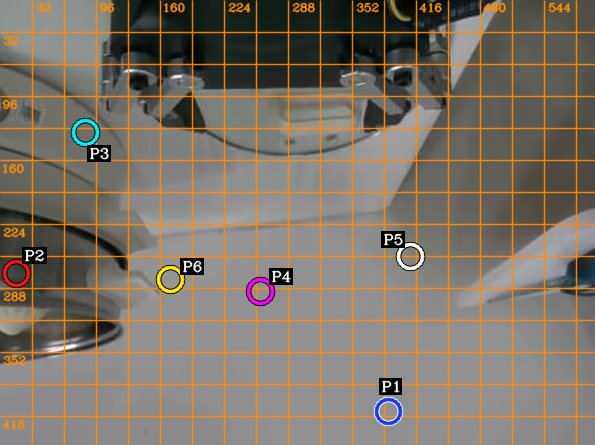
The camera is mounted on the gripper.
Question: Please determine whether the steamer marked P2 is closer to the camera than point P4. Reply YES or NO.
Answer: YES.

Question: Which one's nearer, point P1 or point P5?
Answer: point P1

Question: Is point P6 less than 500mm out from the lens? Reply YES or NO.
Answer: NO.

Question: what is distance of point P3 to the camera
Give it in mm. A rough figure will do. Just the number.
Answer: 389

